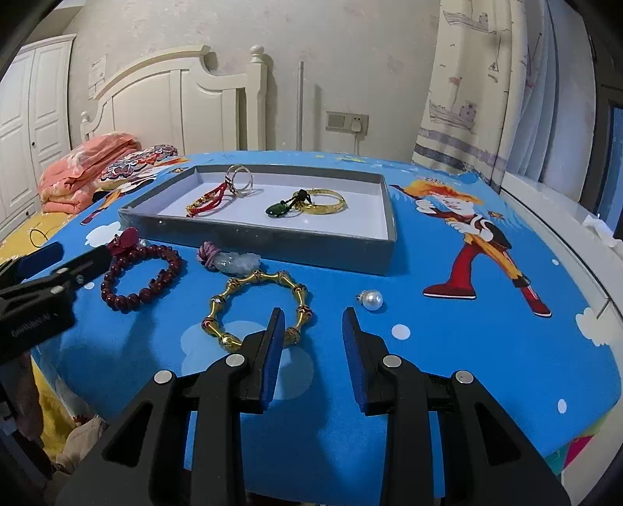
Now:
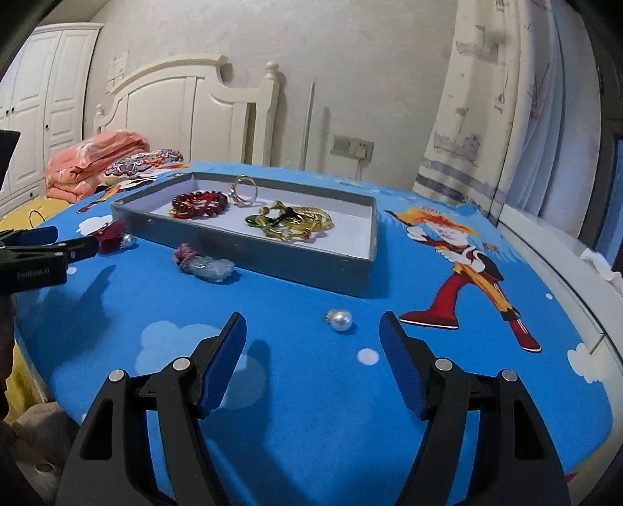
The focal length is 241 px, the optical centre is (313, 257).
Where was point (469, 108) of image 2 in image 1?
[462, 76]
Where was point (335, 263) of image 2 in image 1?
[359, 246]
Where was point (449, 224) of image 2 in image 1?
[454, 194]
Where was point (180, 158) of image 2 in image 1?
[174, 152]
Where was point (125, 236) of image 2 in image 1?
[140, 242]
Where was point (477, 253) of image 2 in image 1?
[484, 222]
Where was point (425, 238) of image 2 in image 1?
[433, 210]
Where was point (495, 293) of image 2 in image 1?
[505, 261]
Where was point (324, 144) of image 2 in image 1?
[318, 121]
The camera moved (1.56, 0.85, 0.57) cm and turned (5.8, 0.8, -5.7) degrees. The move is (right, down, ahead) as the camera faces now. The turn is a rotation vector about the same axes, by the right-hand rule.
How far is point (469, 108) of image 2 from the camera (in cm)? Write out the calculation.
Same point in image 1: (462, 76)
Lens distortion: too large to triangulate
Depth by eye ≈ 49.8 cm
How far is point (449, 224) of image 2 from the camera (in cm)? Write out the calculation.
Same point in image 1: (454, 194)
Lens distortion: too large to triangulate
Depth by eye ≈ 37.9 cm
